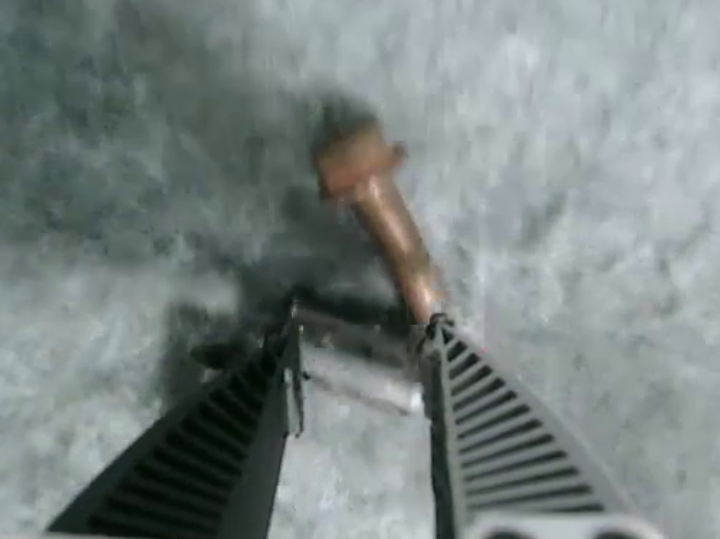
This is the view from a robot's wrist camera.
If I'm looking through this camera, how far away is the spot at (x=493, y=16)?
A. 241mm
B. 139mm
B
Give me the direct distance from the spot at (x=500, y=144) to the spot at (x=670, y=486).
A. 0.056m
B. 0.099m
B
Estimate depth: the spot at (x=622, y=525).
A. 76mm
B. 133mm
A
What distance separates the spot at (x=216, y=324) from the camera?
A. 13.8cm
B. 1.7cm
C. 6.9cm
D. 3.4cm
A
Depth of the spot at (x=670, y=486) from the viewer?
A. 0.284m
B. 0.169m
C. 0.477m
B
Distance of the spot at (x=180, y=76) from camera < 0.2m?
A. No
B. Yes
B
